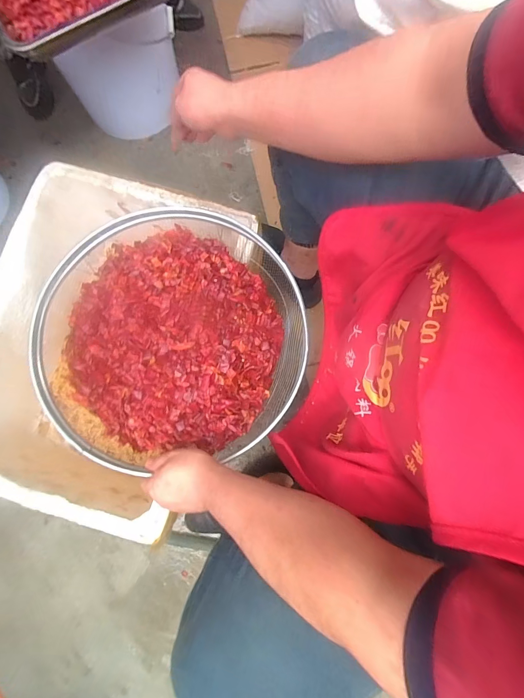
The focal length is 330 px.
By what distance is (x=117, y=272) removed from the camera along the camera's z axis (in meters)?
0.54

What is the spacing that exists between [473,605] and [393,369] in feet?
0.65

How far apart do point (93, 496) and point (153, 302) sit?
13.92 inches

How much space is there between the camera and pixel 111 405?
50.2 centimetres

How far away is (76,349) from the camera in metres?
0.52

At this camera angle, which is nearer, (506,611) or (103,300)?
(506,611)

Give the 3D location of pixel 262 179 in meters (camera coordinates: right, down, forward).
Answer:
(0.002, -0.474, 0.932)

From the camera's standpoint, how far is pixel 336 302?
1.740 feet

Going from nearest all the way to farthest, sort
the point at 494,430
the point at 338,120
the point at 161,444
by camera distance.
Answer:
the point at 494,430
the point at 338,120
the point at 161,444

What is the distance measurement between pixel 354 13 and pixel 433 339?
0.41 m

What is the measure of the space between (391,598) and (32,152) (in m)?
1.27

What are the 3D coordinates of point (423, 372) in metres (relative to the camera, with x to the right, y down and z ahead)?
(0.132, 0.019, 0.273)

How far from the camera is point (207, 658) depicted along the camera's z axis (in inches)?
11.04

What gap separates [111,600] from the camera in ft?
2.39

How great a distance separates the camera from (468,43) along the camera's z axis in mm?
254

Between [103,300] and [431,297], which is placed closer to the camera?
[431,297]

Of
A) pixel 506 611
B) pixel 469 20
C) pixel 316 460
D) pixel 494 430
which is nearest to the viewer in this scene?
pixel 506 611

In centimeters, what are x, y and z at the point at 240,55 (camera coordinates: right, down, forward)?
(-6.5, -90.1, 102.1)

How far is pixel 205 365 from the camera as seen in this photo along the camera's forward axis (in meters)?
0.50

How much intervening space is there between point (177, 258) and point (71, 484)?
445mm

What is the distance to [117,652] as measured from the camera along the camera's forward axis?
2.327 ft

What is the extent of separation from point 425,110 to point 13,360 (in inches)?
31.34
